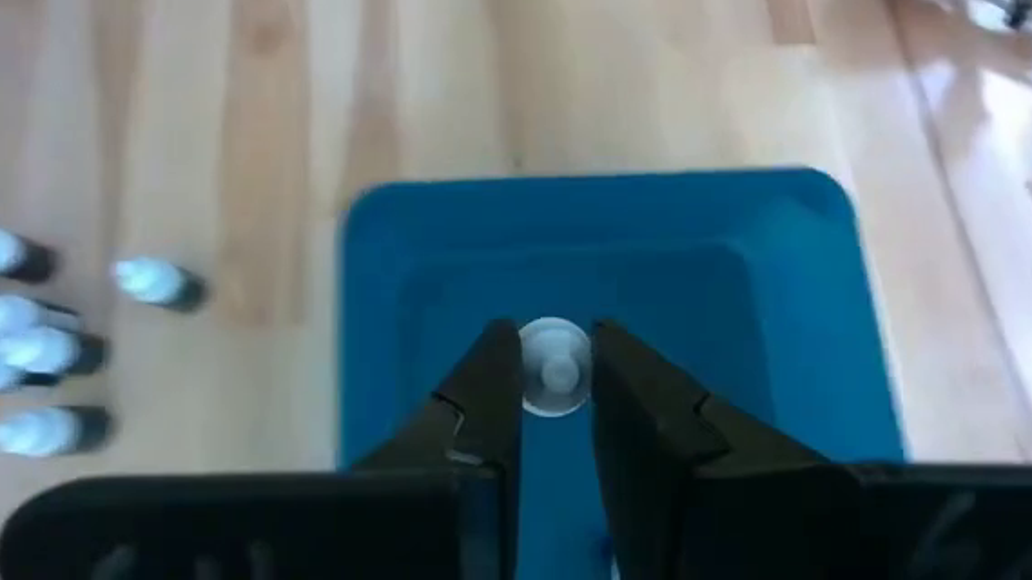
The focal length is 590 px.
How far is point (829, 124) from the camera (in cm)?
29.5
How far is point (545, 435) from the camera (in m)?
0.251
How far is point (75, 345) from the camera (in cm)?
23.6
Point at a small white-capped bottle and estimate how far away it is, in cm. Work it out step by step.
Position in the image: (66, 428)
Edge pixels: (46, 409), (52, 455)
Size in pixels = √((52 - 46)² + (455 - 409)²) = 46 px
Real size ≈ 1.8 cm
Depth = focal length · real size / size in pixels = 590 · 1.8 / 46 = 23.1 cm
